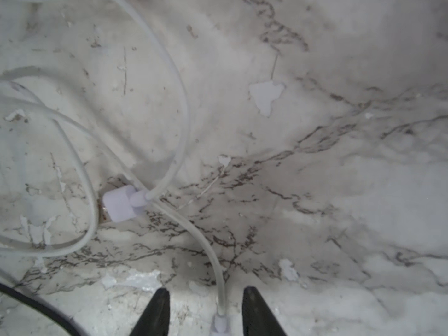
### From the wrist camera view, how far is the white plug at (124, 201) from the fingertips in inches? A rough figure will do. Format: JSON
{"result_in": 2}

